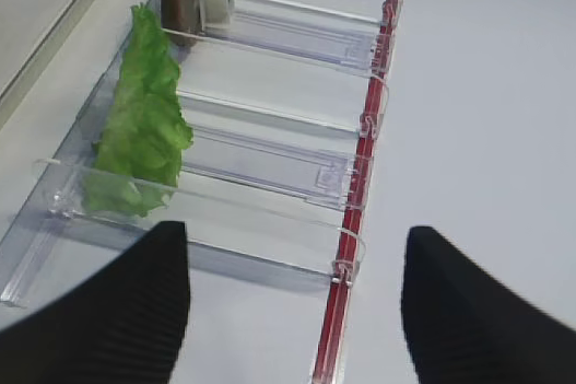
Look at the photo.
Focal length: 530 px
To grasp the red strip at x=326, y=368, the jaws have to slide right.
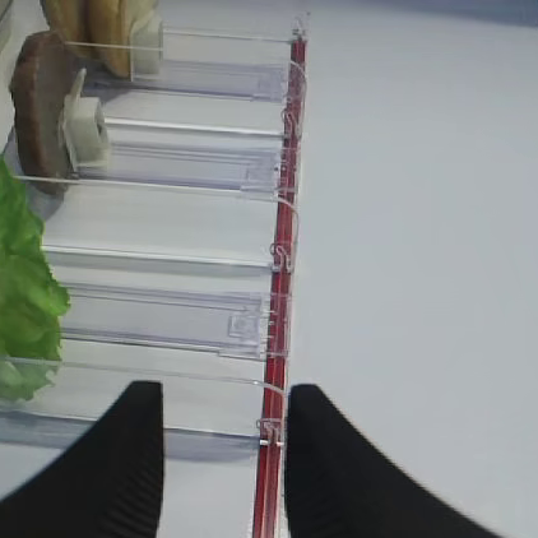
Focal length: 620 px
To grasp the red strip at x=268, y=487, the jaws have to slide right.
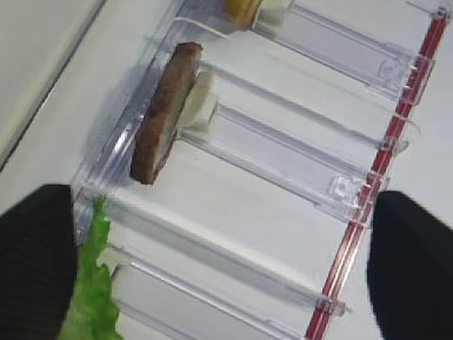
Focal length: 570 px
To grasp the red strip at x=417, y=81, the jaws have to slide right.
